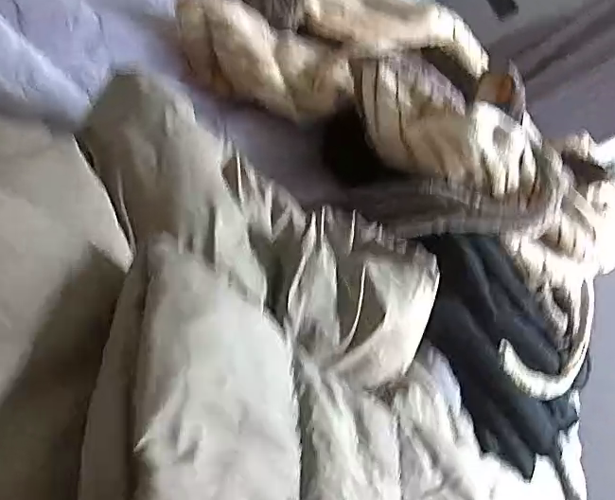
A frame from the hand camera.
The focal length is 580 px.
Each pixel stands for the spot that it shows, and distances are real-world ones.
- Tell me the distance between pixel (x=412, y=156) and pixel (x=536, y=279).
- about 0.207 m
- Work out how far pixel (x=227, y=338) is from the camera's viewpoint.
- about 0.200 m
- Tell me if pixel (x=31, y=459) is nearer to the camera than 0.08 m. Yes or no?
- no
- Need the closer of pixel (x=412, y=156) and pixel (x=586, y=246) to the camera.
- pixel (x=412, y=156)
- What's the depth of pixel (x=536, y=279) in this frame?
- about 0.567 m
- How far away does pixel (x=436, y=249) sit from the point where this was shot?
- about 0.457 m
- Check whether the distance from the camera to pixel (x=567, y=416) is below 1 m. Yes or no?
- yes
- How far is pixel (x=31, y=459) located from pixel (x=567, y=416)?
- about 0.707 m
